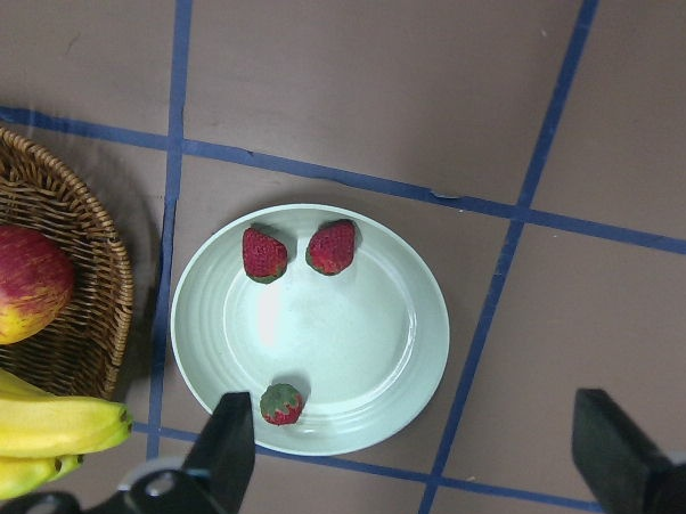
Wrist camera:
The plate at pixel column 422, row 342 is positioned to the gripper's right.
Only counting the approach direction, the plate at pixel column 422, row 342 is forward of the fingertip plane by 22.0 cm.
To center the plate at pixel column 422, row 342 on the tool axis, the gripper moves 1.9 cm to the right and 5.9 cm down.
